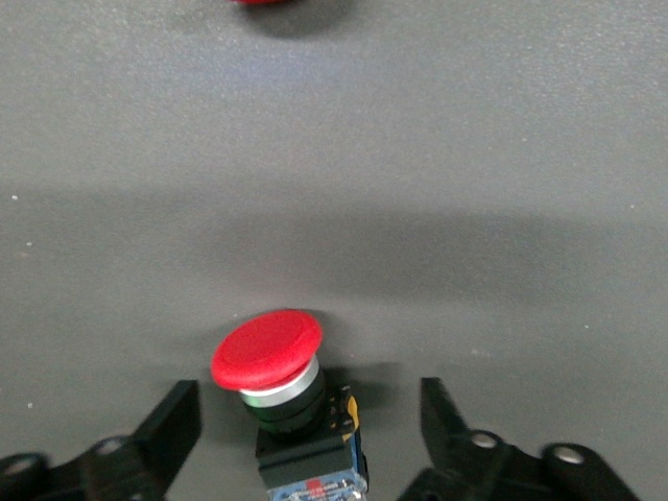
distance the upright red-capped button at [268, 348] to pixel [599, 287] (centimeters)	12
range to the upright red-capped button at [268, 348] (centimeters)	14
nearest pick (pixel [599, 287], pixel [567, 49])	pixel [567, 49]
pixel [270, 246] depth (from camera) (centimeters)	14
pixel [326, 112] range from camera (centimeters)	13
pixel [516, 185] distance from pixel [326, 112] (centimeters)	7
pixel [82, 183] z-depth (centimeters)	14
